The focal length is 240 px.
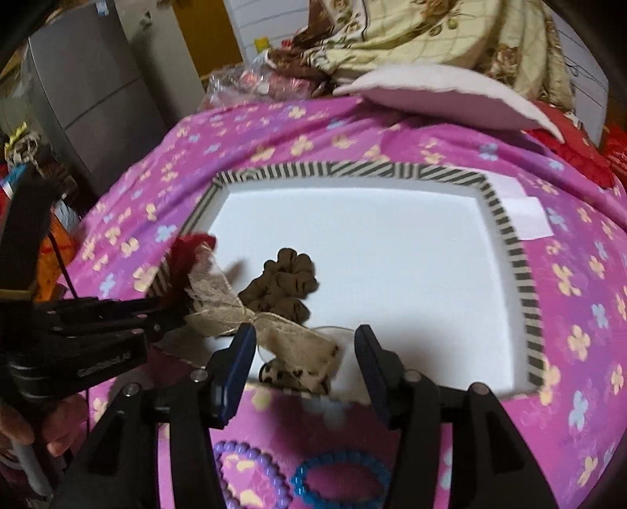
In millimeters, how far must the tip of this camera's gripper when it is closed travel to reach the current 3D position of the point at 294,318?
43

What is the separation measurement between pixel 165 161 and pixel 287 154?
1.220 feet

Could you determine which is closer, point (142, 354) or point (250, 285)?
point (142, 354)

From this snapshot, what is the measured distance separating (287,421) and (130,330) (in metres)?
0.121

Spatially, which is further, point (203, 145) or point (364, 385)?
point (203, 145)

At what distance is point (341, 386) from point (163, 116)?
1.847 m

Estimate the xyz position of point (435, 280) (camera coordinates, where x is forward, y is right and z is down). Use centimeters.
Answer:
(18.2, 11.4, 1.0)

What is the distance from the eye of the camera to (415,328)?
164 millimetres

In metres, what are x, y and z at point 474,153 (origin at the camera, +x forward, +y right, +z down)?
(0.278, 0.275, -0.183)

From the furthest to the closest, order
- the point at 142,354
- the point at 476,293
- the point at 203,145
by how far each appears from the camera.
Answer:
the point at 203,145 → the point at 476,293 → the point at 142,354

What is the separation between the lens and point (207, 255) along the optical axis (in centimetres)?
15.7

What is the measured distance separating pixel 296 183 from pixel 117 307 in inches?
9.21

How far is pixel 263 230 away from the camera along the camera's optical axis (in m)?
0.256

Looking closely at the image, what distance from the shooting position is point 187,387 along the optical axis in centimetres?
6.8

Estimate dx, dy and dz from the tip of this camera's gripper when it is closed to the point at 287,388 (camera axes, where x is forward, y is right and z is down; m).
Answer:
(0.006, -0.011, 0.038)

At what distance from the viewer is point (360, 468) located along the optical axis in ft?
0.378

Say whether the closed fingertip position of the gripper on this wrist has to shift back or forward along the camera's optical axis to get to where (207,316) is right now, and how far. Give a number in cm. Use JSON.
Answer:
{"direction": "forward", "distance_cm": 3.5}

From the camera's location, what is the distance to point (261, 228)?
25.9cm

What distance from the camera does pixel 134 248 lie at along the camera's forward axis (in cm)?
30.4

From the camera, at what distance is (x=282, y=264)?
0.645 feet

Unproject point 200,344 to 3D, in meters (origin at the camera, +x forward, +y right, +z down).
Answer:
(0.193, -0.091, 0.069)

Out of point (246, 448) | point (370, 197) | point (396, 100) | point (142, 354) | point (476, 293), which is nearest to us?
point (142, 354)

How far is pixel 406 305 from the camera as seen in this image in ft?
0.579

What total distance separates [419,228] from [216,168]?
310mm

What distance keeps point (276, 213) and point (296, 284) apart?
11.1 centimetres

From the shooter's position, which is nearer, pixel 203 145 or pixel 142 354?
pixel 142 354

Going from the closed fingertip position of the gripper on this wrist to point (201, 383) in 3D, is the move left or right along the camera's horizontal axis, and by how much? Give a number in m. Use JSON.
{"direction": "left", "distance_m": 0.036}
